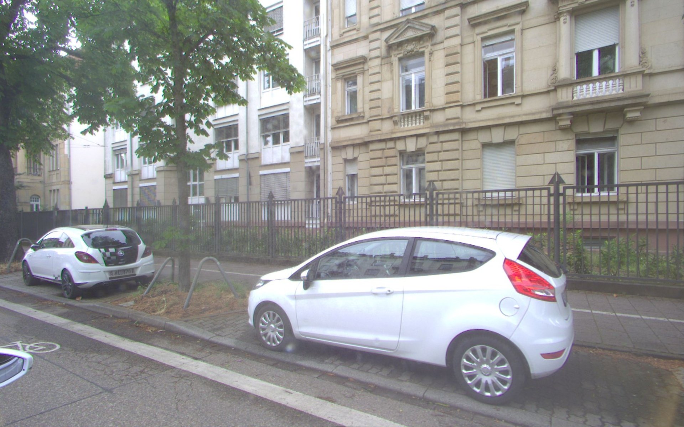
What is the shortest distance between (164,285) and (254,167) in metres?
13.1

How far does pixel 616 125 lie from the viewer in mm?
11097

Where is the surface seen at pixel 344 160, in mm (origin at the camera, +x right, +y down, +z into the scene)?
(105, -2704, 16487)

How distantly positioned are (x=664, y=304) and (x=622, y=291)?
599 millimetres

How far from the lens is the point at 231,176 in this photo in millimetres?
20444

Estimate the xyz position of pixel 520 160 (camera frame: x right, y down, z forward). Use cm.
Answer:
(637, -206, 1251)

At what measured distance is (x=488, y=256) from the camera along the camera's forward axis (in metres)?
3.16

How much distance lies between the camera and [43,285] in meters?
8.64

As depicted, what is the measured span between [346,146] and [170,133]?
10.4 metres

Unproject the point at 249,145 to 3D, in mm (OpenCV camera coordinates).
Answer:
(-5190, -4041, 19573)

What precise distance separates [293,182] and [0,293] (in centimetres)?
1190

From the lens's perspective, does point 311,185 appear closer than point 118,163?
Yes

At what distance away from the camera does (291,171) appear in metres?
18.0

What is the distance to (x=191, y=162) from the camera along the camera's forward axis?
6.32 metres

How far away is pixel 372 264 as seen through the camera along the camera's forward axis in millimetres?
4973

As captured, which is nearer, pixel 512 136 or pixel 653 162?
pixel 653 162

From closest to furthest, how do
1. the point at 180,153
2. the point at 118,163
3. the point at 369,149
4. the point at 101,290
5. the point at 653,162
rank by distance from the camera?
the point at 180,153 → the point at 101,290 → the point at 653,162 → the point at 369,149 → the point at 118,163

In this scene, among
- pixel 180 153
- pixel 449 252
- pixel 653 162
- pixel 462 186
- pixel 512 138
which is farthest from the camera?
pixel 462 186

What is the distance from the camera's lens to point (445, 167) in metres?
13.7

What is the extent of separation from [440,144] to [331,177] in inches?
213

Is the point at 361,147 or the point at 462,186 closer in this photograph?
the point at 462,186

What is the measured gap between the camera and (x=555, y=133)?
12.0 metres

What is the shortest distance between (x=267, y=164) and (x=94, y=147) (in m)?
25.3
